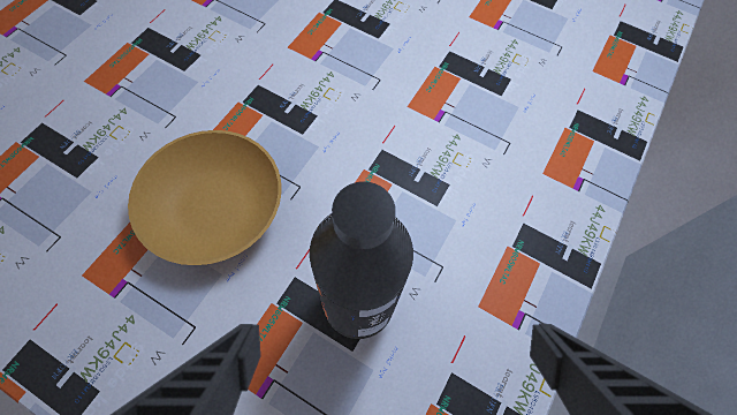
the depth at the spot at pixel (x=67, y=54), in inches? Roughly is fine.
19 in

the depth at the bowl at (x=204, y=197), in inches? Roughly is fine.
17 in

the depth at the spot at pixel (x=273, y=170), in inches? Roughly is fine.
16 in

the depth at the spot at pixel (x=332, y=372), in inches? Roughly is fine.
14 in

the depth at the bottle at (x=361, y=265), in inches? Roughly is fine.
9 in

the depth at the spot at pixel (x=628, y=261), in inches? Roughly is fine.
49 in

